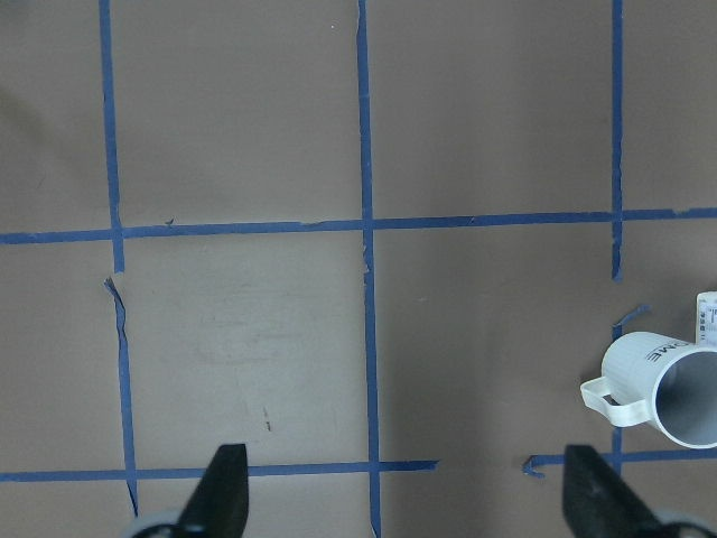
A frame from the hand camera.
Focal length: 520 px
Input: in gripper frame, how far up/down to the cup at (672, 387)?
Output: Down: 9.3 centimetres.
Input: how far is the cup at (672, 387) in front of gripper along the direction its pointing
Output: Approximately 33.5 centimetres.
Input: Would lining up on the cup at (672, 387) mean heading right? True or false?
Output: True
